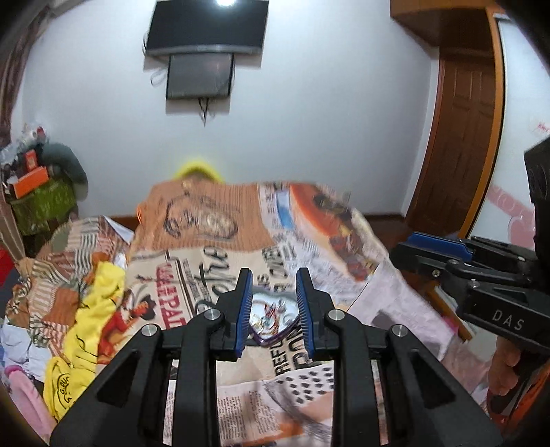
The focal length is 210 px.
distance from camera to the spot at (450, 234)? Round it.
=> about 4 feet
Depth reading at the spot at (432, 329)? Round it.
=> about 1 foot
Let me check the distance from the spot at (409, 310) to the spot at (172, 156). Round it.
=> about 5 feet
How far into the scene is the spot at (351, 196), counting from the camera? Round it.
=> about 6 feet
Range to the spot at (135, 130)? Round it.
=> about 3 feet
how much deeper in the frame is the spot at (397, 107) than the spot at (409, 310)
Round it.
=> about 4 feet
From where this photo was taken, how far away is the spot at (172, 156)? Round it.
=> about 4 feet
